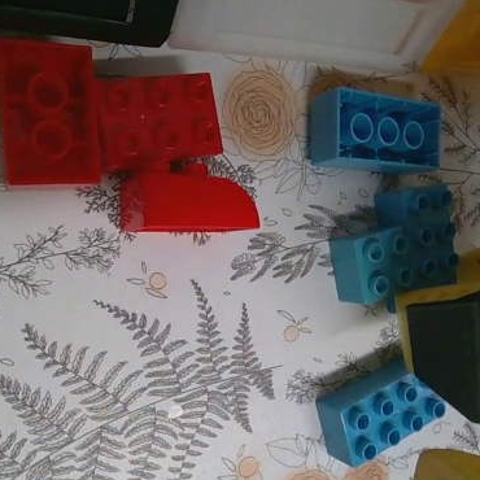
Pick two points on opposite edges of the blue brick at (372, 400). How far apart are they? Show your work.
Real span ≈ 3.5 cm
Endpoints: (361, 377), (394, 443)
Apparent span = √((394 - 361)² + (443 - 377)²) = 74 px
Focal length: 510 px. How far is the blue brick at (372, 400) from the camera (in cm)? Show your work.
Depth = focal length × real span / apparent span = 510 × 3.5 / 74 = 24.1 cm
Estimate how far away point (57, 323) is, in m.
0.200
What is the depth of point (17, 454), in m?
0.197
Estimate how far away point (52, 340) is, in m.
0.199
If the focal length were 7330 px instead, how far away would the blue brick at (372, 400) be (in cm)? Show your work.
Depth = focal length × real span / apparent span = 7330 × 3.5 / 74 = 346.7 cm
